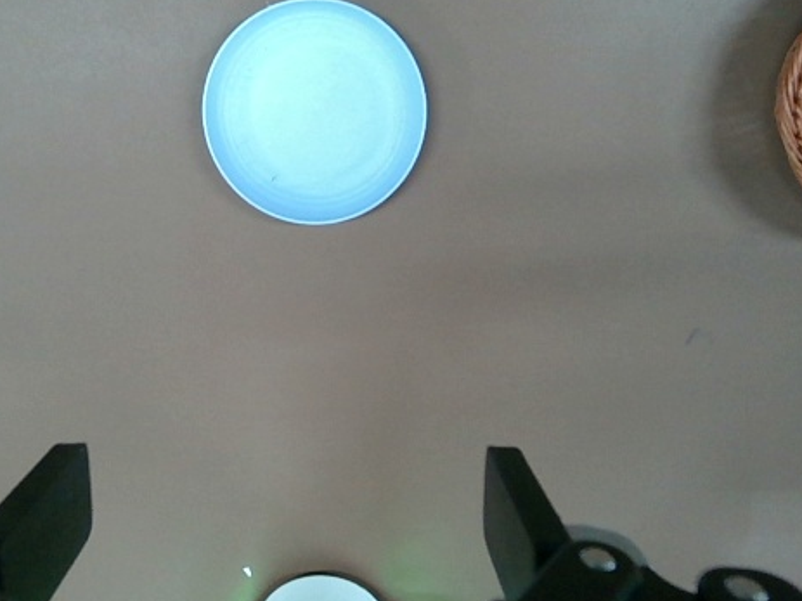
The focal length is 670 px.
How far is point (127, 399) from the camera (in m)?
0.685
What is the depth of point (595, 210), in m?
0.630
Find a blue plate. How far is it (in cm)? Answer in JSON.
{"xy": [314, 108], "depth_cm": 61.5}
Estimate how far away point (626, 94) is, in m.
0.607
